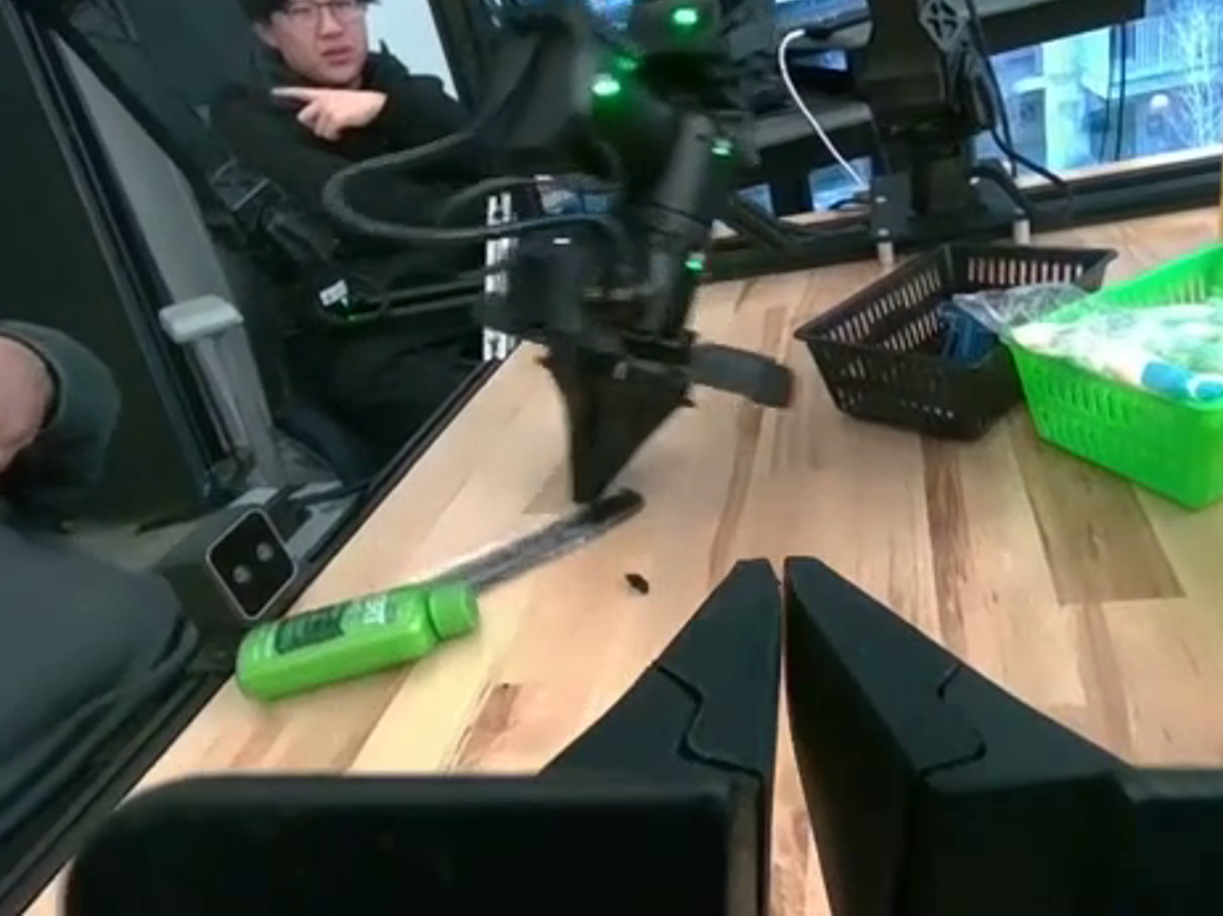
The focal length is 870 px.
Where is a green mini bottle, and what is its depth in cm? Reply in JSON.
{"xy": [377, 634], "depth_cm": 36.2}
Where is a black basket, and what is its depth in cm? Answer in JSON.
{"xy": [898, 385], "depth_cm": 44.5}
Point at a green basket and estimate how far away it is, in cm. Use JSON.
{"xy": [1195, 451], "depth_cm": 33.4}
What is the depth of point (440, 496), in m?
0.51
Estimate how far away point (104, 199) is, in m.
2.33
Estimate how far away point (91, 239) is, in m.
2.37
